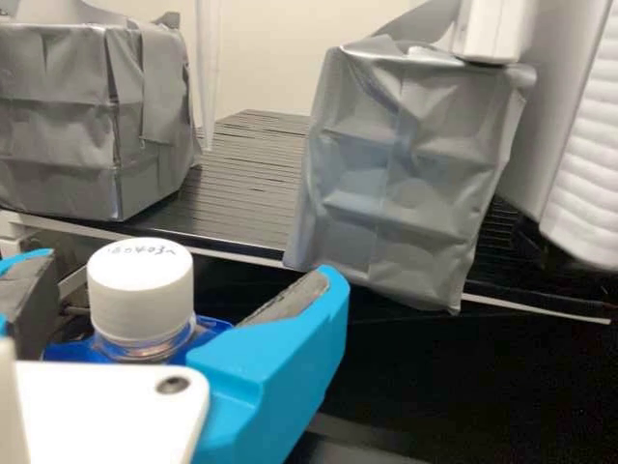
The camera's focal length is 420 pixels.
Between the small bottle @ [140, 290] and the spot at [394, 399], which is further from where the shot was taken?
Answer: The spot at [394, 399]
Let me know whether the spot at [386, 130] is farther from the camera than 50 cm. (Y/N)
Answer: N
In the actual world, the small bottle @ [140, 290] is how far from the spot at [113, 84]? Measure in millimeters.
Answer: Roughly 136 mm
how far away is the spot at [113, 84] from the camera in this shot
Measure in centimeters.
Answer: Roughly 23.3 cm
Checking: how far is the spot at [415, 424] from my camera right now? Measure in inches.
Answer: Roughly 11.0 in
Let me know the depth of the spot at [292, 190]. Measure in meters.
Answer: Roughly 0.349 m
